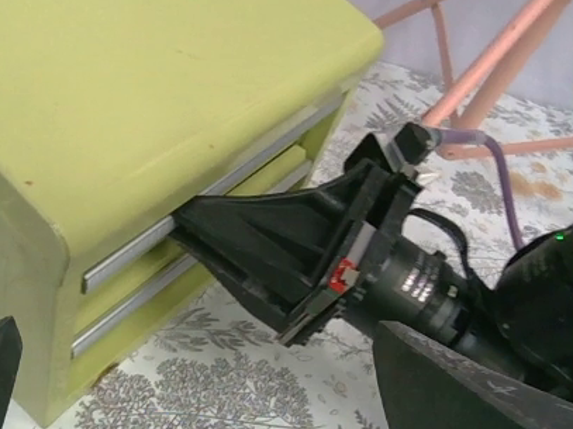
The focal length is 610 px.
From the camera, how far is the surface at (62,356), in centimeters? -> about 28.8 centimeters
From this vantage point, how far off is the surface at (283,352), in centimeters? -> about 43.3 centimeters
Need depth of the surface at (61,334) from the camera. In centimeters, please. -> about 26.9 centimeters
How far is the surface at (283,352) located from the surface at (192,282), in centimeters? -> about 8.6 centimeters
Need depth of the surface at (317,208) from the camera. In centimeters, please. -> about 33.5 centimeters
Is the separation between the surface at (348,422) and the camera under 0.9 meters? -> yes
